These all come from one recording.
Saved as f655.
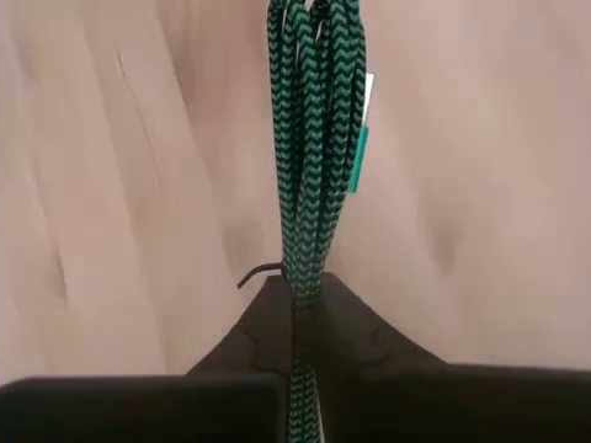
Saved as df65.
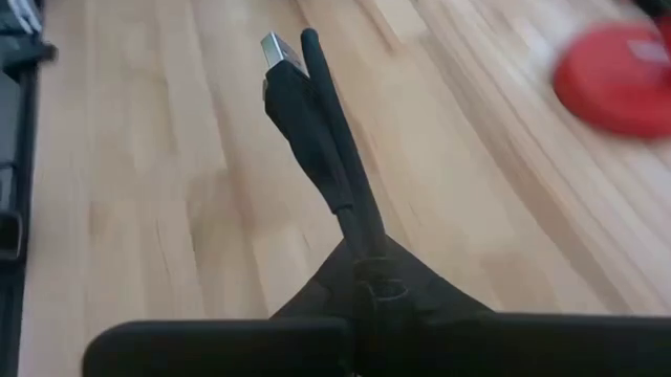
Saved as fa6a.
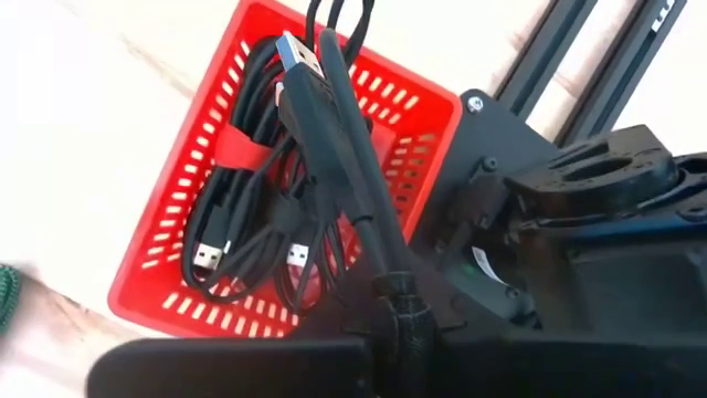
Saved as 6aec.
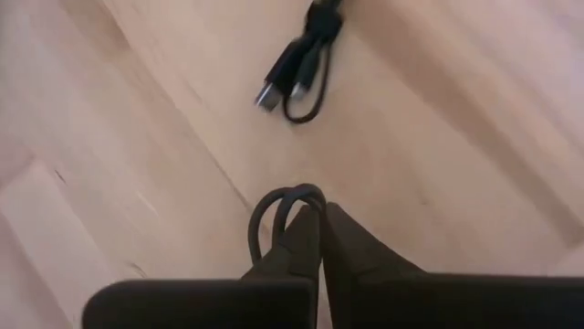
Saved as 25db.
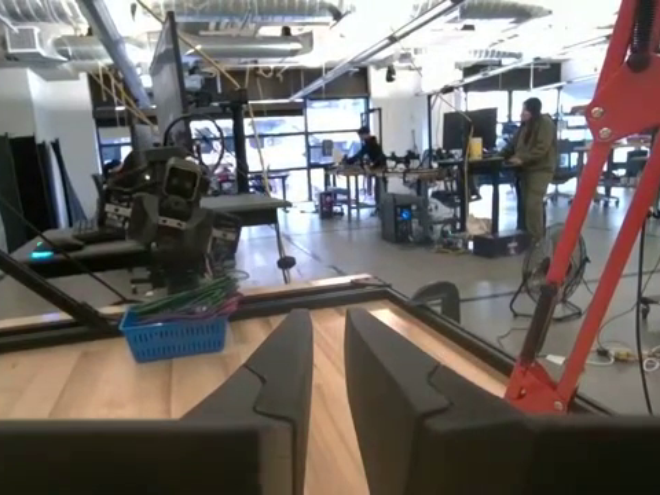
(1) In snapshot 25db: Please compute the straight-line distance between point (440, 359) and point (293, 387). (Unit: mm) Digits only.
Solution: 566
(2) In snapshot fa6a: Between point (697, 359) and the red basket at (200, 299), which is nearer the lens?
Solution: point (697, 359)
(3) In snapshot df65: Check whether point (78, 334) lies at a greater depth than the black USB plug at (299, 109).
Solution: Yes.
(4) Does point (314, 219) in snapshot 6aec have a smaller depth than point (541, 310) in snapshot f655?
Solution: Yes.
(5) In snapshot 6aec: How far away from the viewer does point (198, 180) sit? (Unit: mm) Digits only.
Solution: 180
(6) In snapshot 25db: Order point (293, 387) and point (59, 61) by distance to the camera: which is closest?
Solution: point (293, 387)
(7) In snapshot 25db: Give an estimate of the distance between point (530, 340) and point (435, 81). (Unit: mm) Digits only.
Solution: 5971
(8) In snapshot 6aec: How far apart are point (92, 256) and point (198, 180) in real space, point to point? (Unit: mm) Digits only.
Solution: 83
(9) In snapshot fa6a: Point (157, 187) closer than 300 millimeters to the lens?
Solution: Yes.
